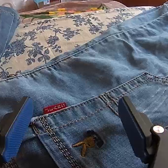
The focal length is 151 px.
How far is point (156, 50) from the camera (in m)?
0.212
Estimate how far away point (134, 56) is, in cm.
19.9
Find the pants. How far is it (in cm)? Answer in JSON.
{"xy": [128, 69], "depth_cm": 17.9}
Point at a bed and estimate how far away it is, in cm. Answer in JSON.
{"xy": [55, 29], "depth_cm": 32.4}
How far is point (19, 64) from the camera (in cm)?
23.4
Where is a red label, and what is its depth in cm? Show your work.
Pixel: (55, 108)
Opposite edges: (43, 111), (66, 104)
Apparent span = √((66 - 43)² + (111 - 104)²) = 24 px
Real span ≈ 2.3 cm
Depth = focal length · real span / apparent span = 151 · 2.3 / 24 = 14.5 cm
